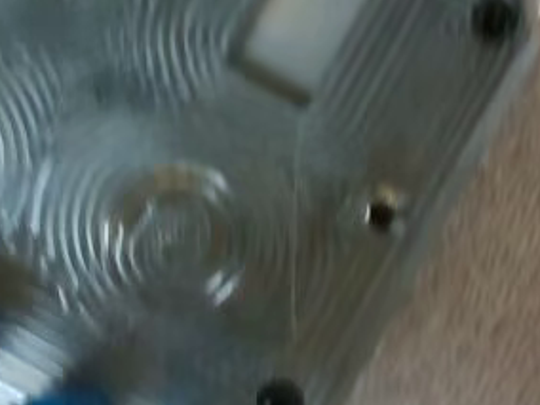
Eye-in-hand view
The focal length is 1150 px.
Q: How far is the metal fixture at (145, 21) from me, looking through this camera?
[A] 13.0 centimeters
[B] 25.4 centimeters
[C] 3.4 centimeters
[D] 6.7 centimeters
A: B
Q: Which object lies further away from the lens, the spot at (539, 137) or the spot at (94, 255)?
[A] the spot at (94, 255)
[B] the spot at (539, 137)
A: B
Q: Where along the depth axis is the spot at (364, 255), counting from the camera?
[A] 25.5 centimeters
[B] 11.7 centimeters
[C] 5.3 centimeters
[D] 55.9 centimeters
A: A
